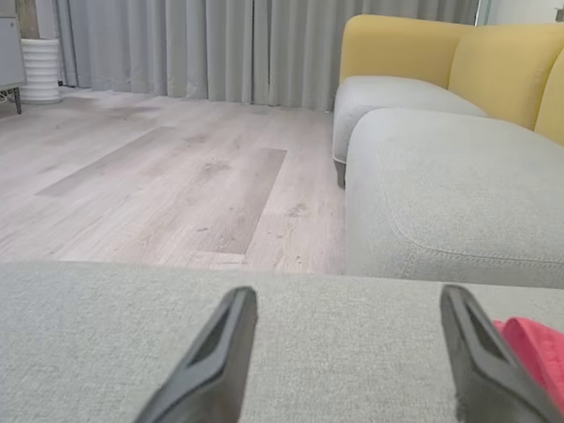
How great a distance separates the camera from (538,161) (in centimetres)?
85.9

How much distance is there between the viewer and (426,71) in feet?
8.57

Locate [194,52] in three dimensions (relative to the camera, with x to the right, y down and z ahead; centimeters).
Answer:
(-60.8, -112.2, 357.0)

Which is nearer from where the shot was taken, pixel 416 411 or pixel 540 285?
pixel 416 411

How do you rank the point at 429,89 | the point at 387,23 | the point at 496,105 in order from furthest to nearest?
the point at 387,23, the point at 429,89, the point at 496,105

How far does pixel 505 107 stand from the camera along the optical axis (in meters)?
1.72

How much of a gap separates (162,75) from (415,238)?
338.4cm

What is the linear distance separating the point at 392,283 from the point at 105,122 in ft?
8.43

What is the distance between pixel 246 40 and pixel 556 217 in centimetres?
320.7

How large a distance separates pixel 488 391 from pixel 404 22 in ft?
9.37

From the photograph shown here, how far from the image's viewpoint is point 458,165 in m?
0.79

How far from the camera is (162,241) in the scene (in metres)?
1.30

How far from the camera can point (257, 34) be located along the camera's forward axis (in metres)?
3.49

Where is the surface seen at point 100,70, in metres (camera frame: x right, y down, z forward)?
(-1.290, -1.003, 3.673)

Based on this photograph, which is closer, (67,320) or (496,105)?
(67,320)

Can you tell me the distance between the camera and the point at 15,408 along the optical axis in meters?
0.24

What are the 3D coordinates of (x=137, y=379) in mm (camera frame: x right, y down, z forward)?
(-78, 92, 258)

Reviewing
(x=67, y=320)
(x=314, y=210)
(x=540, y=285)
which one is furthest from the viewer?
(x=314, y=210)

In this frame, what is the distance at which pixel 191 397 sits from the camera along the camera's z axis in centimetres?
7.3

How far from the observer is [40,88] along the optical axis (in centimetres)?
301.4

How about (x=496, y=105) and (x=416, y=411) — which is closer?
(x=416, y=411)

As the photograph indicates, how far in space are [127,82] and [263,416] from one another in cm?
376.9

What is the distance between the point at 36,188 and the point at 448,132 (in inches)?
51.60
